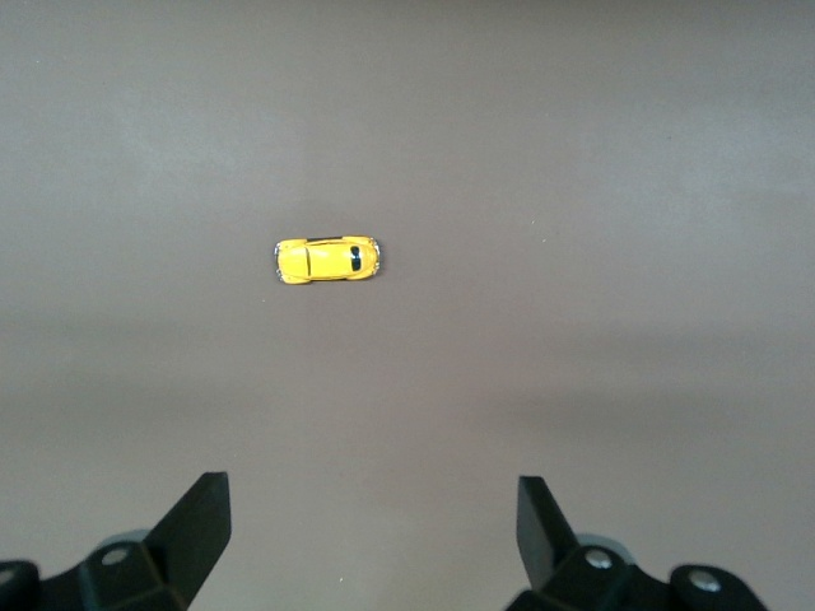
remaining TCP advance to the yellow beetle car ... 357 mm
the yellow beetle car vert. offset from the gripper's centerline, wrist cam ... up: 70 mm
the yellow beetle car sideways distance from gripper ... left: 52 mm
